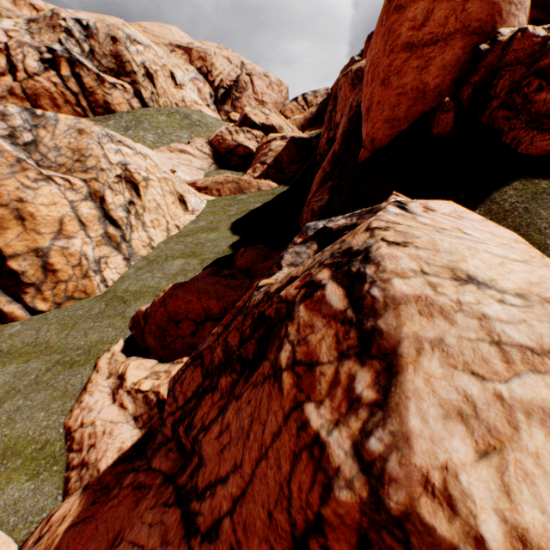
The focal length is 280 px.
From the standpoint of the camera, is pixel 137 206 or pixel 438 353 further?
pixel 137 206

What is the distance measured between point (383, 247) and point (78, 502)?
6.67m

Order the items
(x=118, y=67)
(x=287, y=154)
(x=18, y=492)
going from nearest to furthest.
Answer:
(x=18, y=492) → (x=287, y=154) → (x=118, y=67)

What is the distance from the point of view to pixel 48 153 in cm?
1268

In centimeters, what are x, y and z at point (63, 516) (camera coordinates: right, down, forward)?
(-367, 419, 476)

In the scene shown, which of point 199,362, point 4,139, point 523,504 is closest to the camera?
point 523,504

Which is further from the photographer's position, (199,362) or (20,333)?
(20,333)

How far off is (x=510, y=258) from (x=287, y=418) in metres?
2.03

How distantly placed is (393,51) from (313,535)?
10175 millimetres

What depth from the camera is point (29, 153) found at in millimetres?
12320

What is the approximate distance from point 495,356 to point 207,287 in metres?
7.94

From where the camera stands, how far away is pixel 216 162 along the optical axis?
31.7 metres

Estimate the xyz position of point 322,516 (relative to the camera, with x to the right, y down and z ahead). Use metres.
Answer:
(0.25, 1.29, 1.46)

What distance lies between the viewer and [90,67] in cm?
4212

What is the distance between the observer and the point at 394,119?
811 cm

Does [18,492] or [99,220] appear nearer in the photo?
[18,492]

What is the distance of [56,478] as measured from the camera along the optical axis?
19.0 feet

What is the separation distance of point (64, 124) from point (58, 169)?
263cm

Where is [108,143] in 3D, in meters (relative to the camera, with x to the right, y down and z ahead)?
(-8.54, -6.77, 14.12)

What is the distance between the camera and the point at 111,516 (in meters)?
3.96

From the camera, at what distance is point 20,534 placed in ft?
16.6

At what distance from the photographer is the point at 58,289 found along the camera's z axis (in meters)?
11.1

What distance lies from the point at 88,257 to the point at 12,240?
2.52 m
